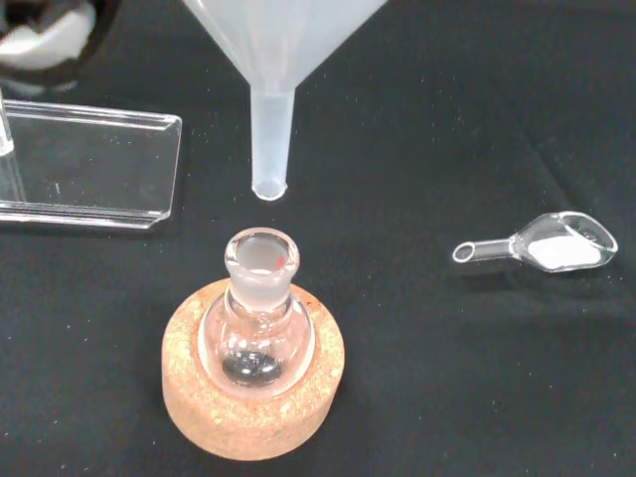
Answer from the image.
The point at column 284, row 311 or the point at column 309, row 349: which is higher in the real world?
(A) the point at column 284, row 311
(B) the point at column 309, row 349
A

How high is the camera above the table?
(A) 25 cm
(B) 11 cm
A

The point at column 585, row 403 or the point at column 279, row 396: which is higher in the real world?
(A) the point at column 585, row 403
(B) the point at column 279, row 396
B

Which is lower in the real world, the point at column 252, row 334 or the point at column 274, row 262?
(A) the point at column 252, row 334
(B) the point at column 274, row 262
A

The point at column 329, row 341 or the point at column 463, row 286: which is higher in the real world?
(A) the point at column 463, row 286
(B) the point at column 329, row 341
B

